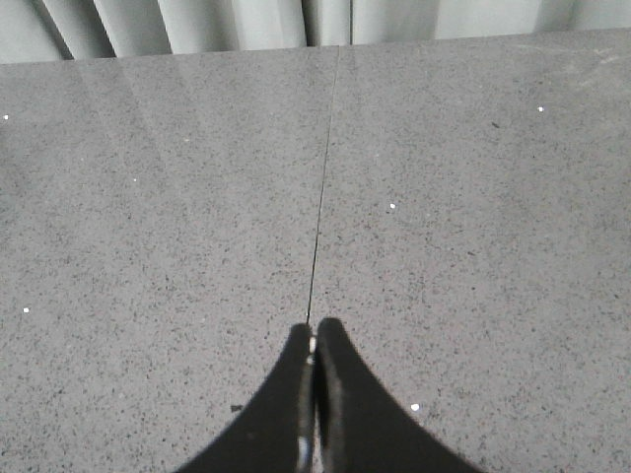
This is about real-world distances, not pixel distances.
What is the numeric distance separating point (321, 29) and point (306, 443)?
636 mm

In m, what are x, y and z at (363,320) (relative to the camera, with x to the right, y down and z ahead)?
(0.037, 0.069, 0.351)

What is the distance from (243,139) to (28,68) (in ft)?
1.27

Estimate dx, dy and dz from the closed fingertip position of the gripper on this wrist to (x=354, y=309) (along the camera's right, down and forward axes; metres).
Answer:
(0.028, 0.030, 0.241)

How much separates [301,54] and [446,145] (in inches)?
10.09

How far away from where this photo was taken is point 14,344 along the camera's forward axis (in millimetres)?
370

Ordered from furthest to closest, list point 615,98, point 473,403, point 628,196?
point 615,98 → point 628,196 → point 473,403

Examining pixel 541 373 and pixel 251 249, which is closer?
pixel 541 373

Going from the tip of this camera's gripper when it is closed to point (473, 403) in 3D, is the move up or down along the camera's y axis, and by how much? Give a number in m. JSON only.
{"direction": "down", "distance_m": 0.078}

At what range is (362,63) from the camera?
23.64 inches

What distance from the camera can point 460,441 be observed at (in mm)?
288

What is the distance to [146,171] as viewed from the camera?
0.50 m

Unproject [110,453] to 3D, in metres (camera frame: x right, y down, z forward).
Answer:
(-0.126, 0.142, 0.305)

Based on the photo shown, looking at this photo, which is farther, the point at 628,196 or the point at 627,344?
the point at 628,196

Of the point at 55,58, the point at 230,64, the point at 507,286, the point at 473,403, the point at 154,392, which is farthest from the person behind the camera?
the point at 55,58

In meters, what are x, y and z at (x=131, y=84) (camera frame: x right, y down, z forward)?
(-0.232, -0.181, 0.627)

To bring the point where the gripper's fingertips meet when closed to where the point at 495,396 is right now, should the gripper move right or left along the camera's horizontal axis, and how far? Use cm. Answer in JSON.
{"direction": "right", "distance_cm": 11.0}

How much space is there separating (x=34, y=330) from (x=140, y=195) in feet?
0.51

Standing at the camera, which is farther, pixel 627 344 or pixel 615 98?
pixel 615 98

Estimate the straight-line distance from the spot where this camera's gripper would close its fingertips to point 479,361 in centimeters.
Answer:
23.6

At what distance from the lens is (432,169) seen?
45.2cm

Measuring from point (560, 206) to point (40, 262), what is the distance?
444 millimetres

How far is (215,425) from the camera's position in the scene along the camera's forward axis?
12.21 inches

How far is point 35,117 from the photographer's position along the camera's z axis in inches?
23.46

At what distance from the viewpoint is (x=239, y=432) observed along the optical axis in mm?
71

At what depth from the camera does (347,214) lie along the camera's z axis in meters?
0.43

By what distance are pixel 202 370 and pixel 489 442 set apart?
18.8 cm
